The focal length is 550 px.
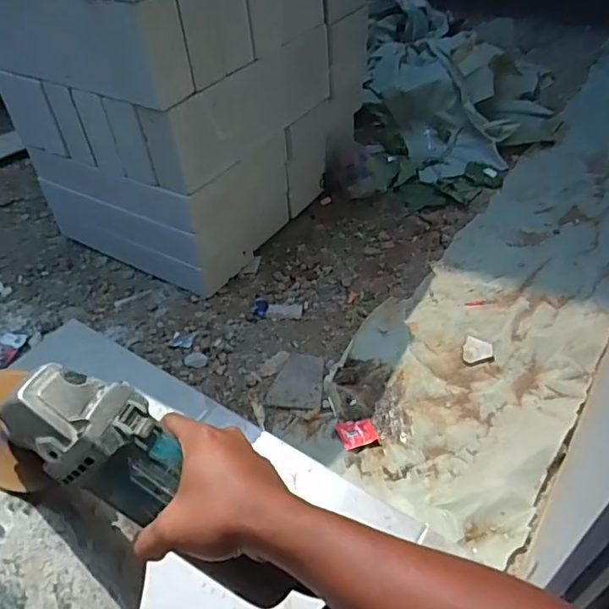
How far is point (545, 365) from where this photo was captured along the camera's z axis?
3.833 ft

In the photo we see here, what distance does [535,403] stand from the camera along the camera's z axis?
3.588ft

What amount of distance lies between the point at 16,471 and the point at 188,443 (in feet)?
0.389

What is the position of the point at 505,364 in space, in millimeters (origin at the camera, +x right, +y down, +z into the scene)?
(436, 129, 1185)

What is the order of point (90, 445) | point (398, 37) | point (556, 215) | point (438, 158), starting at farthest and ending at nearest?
point (398, 37)
point (438, 158)
point (556, 215)
point (90, 445)

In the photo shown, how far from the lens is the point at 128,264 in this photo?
1515 millimetres

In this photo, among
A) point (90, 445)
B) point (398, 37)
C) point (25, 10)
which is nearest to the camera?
point (90, 445)

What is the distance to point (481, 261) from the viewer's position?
1435mm

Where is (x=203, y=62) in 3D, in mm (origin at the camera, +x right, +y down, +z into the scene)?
(-204, -490, 1106)

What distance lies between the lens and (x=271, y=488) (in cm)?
37.1

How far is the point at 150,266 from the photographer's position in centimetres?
146.9

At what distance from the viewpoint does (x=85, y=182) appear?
1.391m

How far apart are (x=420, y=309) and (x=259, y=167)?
533 mm

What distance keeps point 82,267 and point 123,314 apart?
0.832ft

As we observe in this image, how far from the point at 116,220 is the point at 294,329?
55.8 centimetres

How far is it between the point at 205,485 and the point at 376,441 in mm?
755

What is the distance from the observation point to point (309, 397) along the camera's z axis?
3.714 feet

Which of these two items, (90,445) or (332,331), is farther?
(332,331)

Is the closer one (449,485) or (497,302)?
(449,485)

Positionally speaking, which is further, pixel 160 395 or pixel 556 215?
pixel 556 215

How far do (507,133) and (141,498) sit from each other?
169.0cm

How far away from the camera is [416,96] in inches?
73.55

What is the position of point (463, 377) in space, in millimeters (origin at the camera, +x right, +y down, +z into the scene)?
(340, 157, 1172)
